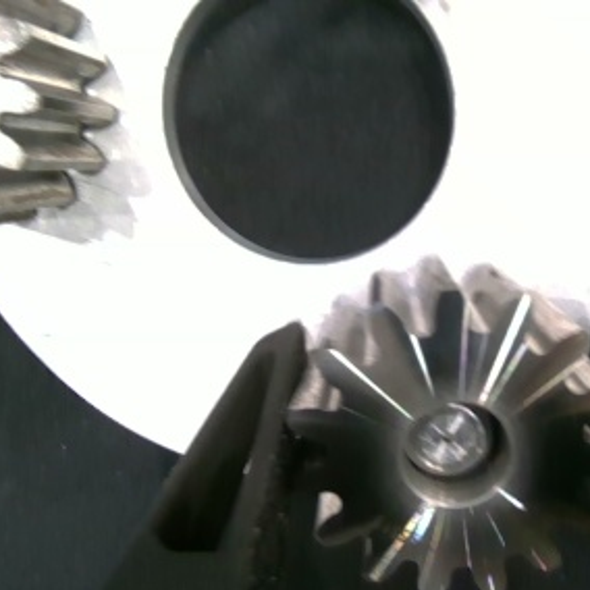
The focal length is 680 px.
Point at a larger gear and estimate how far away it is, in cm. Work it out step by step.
Location: (458, 445)
Edge pixels: (370, 579), (531, 293)
Span in the image = √((531 - 370)² + (579 - 293)²) = 328 px
Actual span ≈ 4.9 cm
Depth = focal length × actual span / span in the image = 680 × 4.9 / 328 = 10.2 cm
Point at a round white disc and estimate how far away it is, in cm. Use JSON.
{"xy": [582, 125], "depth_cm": 11.4}
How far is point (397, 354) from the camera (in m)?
0.095
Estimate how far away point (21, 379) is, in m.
0.137
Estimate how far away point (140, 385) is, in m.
0.130
